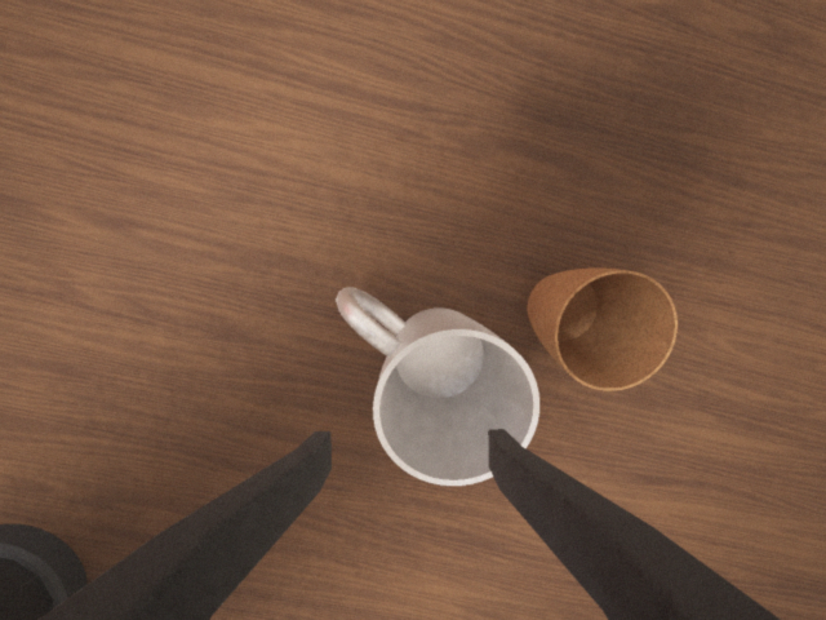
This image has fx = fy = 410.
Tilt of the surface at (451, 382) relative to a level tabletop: 0°
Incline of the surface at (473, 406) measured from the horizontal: 84°
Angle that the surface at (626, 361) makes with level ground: 86°
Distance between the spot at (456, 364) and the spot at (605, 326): 95 millimetres
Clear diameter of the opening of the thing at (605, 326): 57 millimetres
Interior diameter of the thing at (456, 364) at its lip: 69 millimetres
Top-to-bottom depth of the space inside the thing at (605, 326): 64 millimetres
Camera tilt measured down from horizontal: 79°
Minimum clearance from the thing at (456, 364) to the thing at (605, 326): 19 millimetres
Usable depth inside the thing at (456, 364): 79 millimetres
